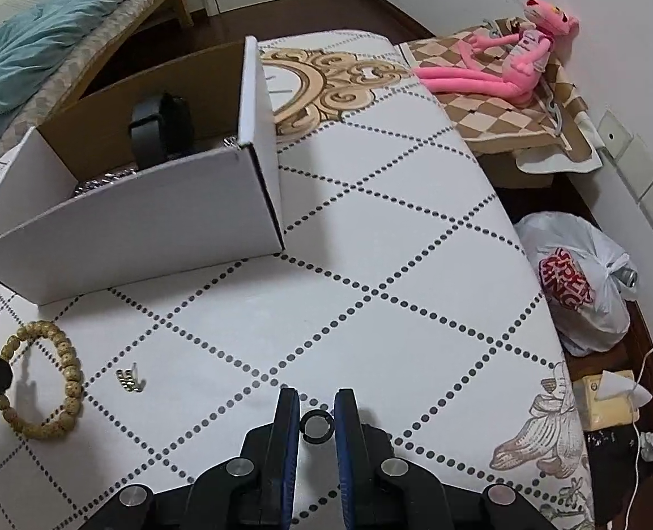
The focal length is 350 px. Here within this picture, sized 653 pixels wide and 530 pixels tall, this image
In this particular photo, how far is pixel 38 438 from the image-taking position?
0.129m

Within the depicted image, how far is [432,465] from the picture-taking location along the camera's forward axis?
11.8 cm

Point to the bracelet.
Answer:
(68, 370)

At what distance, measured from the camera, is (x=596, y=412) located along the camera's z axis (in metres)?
0.415

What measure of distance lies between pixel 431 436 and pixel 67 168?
0.309 meters

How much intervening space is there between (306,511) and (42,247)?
0.175 m

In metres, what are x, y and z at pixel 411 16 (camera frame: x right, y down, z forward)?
(0.383, -1.136, 1.248)

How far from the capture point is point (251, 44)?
0.558ft

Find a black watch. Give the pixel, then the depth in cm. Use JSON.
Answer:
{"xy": [159, 129], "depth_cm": 17.4}

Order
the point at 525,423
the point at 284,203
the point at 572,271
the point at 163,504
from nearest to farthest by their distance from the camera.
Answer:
1. the point at 163,504
2. the point at 525,423
3. the point at 284,203
4. the point at 572,271

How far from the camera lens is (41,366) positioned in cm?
15.4

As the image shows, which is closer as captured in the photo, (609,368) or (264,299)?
(264,299)

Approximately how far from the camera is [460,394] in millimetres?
133

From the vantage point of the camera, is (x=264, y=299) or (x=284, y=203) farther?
(x=284, y=203)

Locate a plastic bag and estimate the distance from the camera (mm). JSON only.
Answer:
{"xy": [580, 283], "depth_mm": 434}

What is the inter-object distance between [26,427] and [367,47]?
0.415 meters

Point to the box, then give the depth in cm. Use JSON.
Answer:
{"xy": [137, 225], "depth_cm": 13.9}

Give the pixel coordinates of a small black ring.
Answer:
(315,427)

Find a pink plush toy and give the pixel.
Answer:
(506,62)

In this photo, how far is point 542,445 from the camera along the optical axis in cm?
11.5

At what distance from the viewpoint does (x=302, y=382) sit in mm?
142

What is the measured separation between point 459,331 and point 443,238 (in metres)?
0.051

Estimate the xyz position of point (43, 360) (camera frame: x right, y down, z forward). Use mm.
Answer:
(-173, 52, 156)
